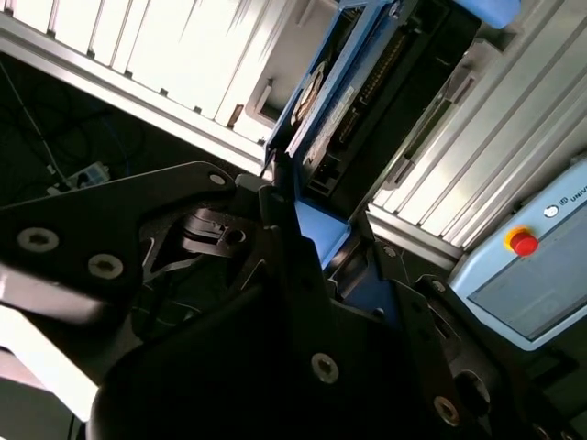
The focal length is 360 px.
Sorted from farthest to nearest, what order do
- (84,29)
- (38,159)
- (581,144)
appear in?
(38,159) > (581,144) > (84,29)

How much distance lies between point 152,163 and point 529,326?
119.6 cm

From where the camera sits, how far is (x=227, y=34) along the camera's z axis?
0.37 metres

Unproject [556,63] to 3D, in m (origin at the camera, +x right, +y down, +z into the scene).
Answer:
(0.293, -0.171, 0.398)

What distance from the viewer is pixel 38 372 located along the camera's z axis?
6.4 cm

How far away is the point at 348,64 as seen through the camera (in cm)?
13.2

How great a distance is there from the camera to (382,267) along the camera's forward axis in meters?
0.11

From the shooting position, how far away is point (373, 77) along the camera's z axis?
0.392ft

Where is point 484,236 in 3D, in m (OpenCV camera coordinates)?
(0.269, 0.025, 0.503)

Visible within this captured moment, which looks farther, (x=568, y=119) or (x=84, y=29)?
(x=568, y=119)

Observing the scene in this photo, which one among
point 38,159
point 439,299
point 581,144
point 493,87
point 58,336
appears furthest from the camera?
point 38,159

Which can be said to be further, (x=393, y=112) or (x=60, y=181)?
(x=60, y=181)

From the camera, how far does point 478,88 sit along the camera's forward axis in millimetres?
407

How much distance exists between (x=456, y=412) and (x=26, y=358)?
8.1 cm

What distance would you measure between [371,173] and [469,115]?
357 millimetres

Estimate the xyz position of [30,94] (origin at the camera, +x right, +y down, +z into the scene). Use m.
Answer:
(-0.851, -0.401, 1.168)

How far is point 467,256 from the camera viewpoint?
49.1cm

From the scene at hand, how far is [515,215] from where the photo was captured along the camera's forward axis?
0.45 m

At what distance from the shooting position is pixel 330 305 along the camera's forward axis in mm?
80

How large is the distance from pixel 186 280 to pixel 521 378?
1518mm

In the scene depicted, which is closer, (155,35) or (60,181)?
(155,35)

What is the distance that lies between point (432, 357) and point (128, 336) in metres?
0.06
